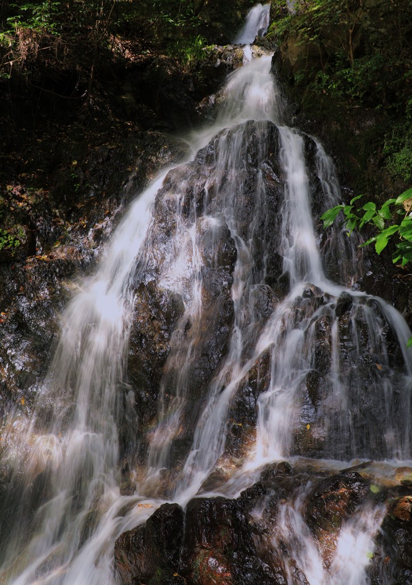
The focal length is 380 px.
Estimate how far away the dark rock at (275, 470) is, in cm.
385.9
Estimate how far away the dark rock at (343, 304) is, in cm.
484.8
